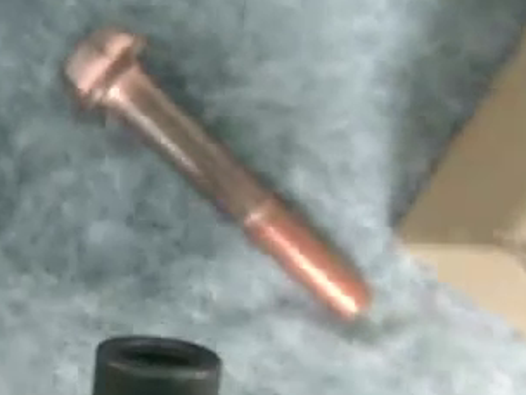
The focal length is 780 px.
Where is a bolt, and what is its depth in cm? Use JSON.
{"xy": [205, 172], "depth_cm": 14.9}
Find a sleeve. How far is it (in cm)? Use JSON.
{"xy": [153, 390], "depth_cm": 10.6}
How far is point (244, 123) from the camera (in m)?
0.157
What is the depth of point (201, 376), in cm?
10.9
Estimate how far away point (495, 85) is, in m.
0.155
